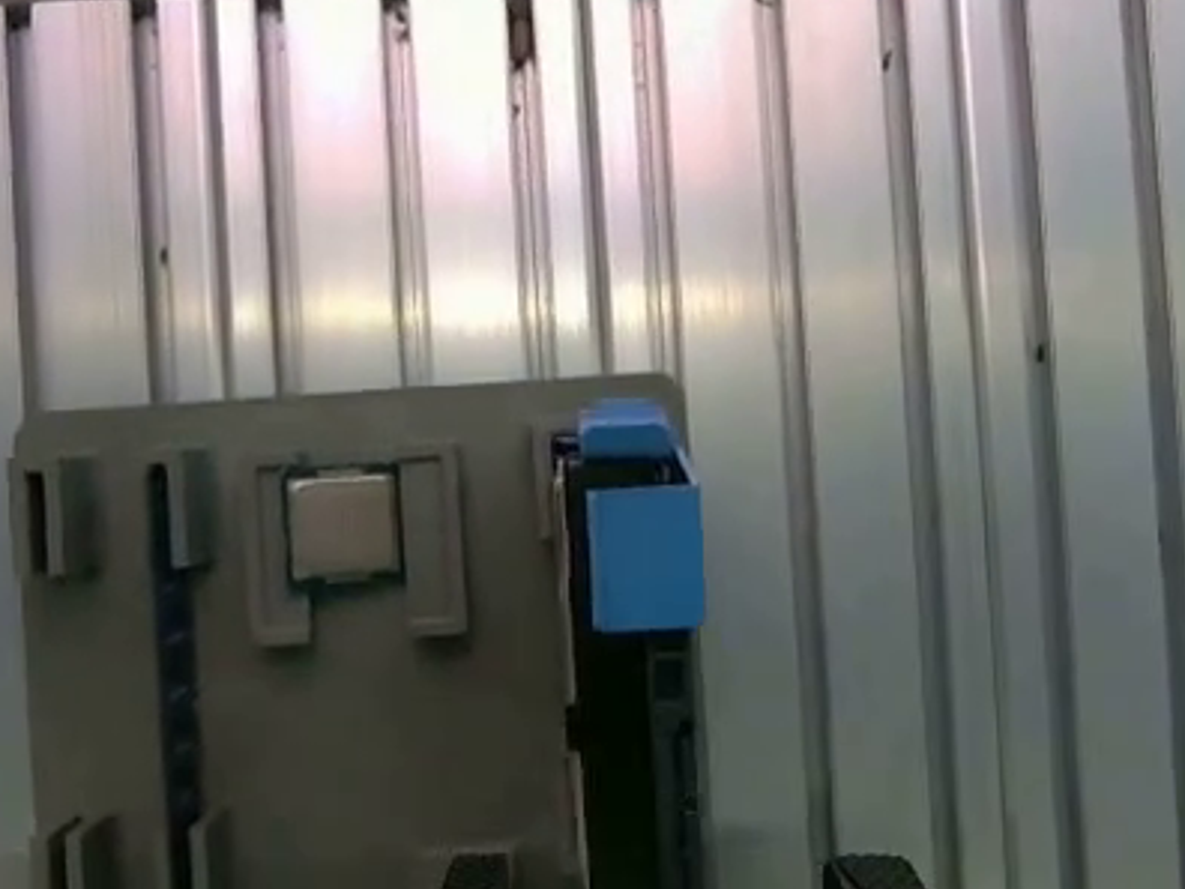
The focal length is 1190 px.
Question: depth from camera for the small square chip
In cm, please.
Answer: 35.7 centimeters.

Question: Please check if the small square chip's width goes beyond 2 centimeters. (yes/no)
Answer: Yes.

